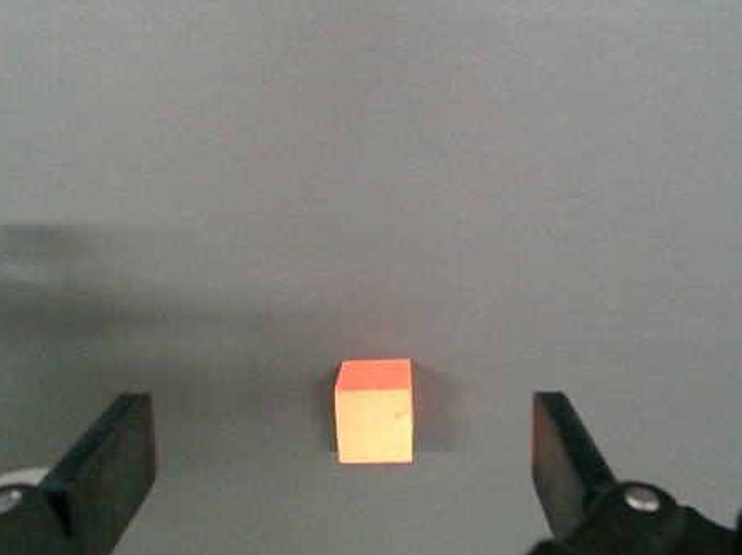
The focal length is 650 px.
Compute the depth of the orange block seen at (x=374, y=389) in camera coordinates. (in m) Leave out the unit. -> 0.526
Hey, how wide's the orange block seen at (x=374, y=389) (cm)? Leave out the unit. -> 6.3
